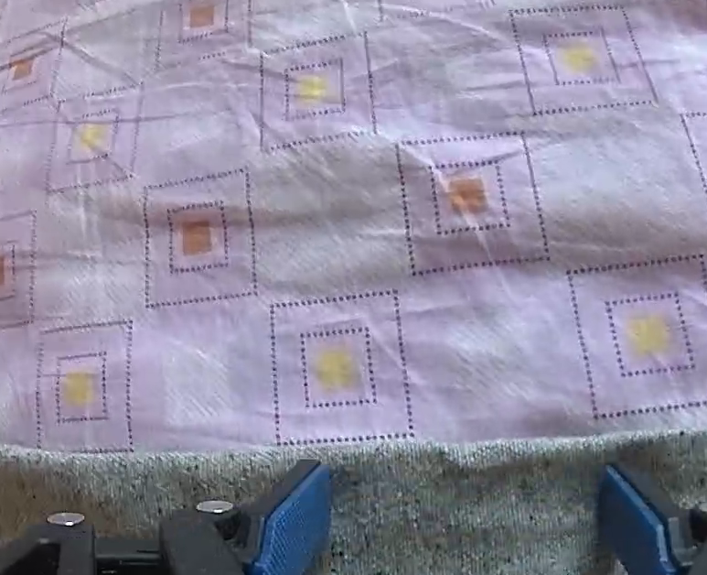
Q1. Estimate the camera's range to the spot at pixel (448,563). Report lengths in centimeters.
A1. 14.5 centimetres

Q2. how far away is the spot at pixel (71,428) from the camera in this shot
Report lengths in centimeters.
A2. 19.5 centimetres

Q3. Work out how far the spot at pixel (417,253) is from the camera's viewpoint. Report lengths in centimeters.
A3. 18.5 centimetres

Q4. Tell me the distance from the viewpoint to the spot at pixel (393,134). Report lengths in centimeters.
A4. 19.7 centimetres

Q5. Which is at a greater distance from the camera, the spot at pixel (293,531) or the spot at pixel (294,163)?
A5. the spot at pixel (294,163)

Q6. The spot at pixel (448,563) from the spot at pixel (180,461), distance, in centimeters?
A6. 7.3 centimetres

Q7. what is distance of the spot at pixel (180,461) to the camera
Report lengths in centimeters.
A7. 17.1 centimetres

